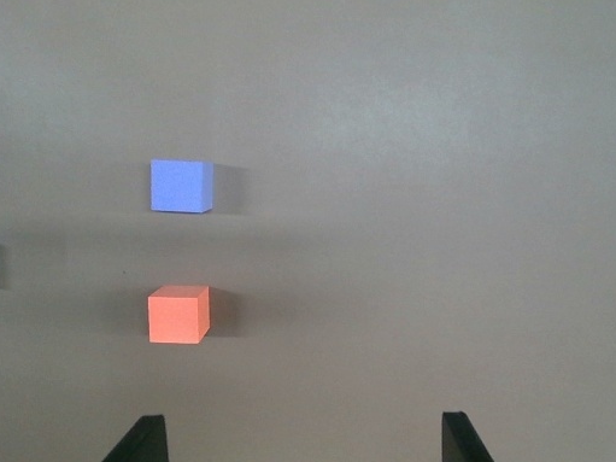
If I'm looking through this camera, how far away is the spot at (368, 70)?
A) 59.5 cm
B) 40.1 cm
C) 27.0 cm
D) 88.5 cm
A) 59.5 cm
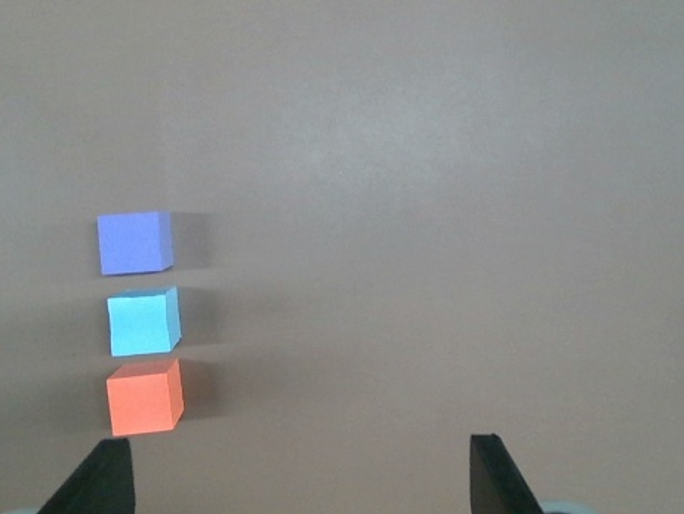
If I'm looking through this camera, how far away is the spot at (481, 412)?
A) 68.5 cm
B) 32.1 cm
A) 68.5 cm
